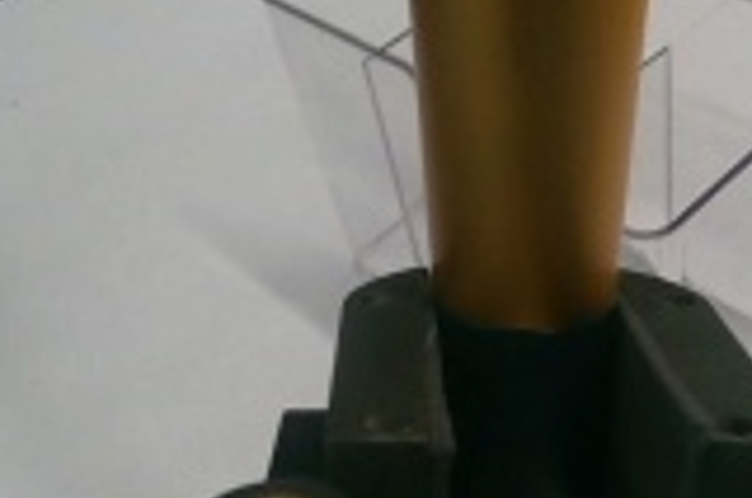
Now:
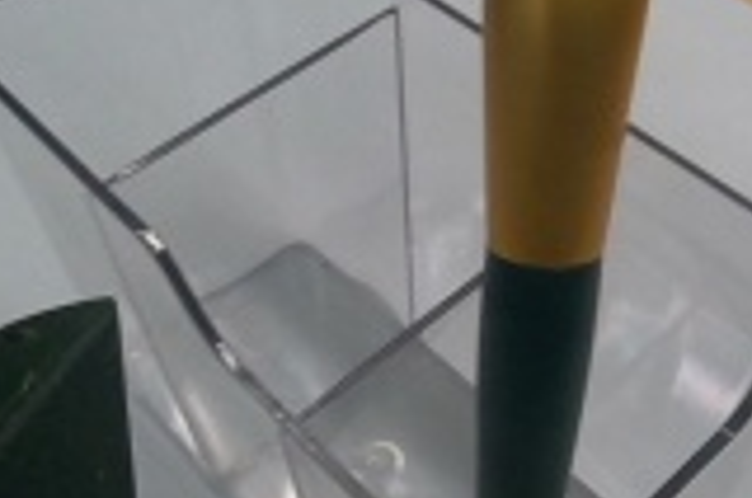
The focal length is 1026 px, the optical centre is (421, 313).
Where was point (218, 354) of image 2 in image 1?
hidden
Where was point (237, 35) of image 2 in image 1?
out of view
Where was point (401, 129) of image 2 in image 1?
hidden
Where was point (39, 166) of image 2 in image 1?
[326, 62]
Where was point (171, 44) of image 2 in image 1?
[388, 4]
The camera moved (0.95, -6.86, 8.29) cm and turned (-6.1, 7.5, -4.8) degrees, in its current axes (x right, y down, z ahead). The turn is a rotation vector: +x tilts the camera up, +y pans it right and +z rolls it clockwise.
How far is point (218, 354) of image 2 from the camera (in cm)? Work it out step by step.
Same point in image 1: hidden, so can't triangulate
Estimated depth: about 13.7 cm
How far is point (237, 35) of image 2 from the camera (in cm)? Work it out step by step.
Same point in image 1: out of view, so can't triangulate
Estimated depth: about 20.0 cm
